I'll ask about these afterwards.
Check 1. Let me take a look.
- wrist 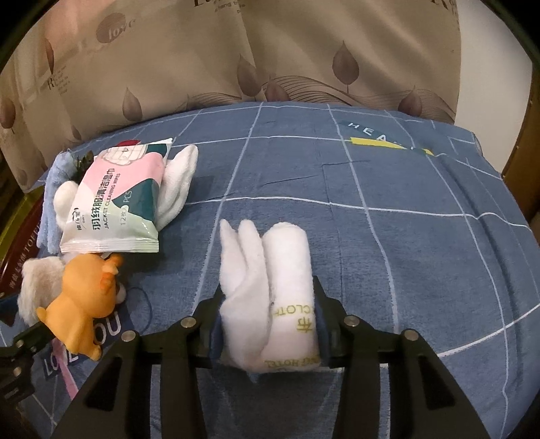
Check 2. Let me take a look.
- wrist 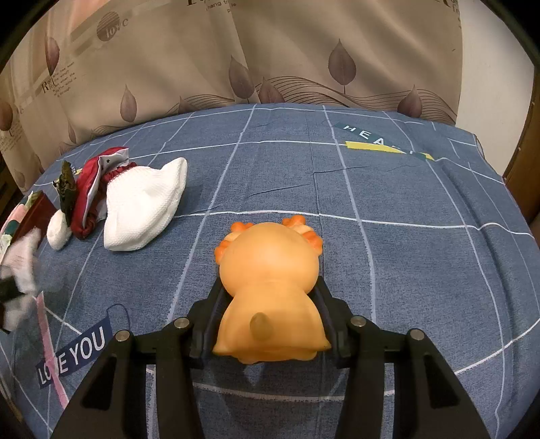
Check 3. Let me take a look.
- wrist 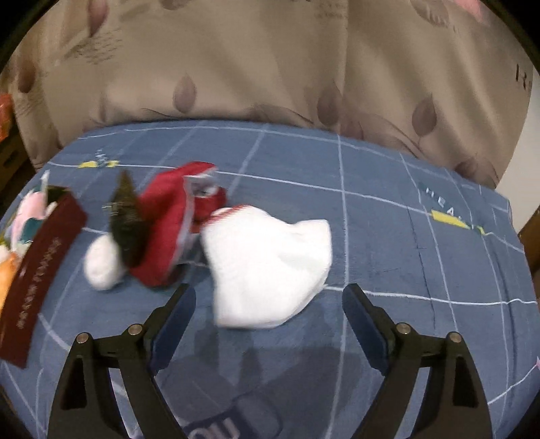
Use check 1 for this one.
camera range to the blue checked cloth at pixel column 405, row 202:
16.2 cm
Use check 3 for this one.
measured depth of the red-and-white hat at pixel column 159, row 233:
12.8 cm
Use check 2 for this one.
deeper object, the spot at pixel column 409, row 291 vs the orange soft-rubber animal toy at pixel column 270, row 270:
The spot at pixel column 409, row 291
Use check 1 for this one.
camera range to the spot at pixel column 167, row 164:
16.4 cm
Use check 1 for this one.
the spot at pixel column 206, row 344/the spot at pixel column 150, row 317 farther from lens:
The spot at pixel column 150, row 317
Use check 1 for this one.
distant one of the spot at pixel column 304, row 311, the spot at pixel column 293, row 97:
The spot at pixel column 293, row 97
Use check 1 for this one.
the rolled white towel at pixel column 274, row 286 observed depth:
9.0 cm
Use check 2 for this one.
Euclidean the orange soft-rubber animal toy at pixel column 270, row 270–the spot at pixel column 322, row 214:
8.5 cm
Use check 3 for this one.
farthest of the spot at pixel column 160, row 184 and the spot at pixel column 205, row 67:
The spot at pixel column 205, row 67
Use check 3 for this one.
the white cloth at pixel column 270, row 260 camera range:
13.5 cm
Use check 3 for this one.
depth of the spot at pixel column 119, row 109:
32.8 cm
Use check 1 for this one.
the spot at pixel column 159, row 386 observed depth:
8.1 cm
